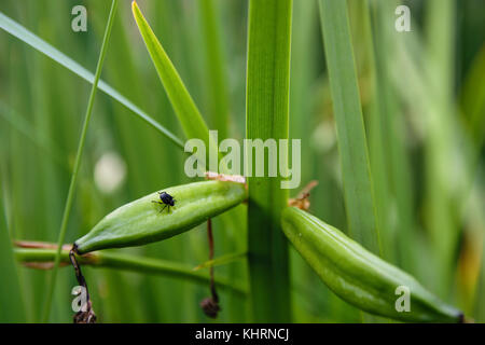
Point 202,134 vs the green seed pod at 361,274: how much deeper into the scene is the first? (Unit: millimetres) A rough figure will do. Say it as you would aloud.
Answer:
thirty-one millimetres
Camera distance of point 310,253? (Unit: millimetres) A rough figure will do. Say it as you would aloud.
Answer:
one hundred eighty-six millimetres
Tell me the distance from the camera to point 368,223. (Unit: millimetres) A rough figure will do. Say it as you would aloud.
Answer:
two hundred nine millimetres
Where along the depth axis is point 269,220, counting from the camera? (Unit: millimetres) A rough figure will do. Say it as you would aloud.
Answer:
two hundred six millimetres
